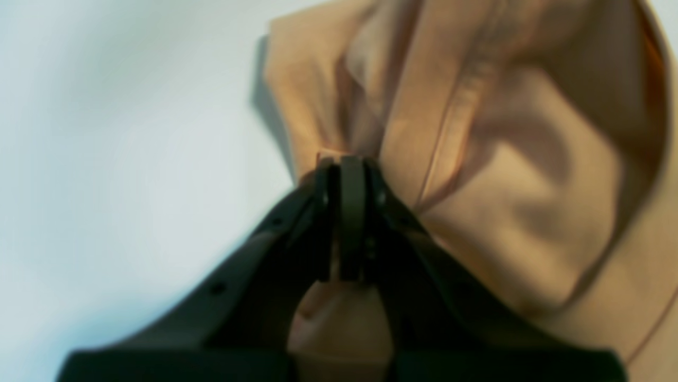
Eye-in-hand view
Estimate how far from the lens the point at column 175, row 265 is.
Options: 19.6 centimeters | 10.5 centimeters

10.5 centimeters

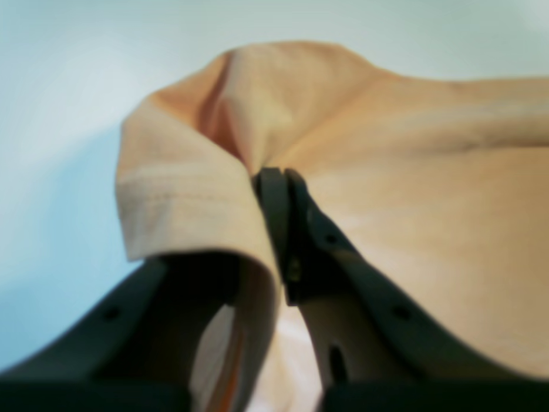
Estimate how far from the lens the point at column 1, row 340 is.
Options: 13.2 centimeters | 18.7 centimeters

13.2 centimeters

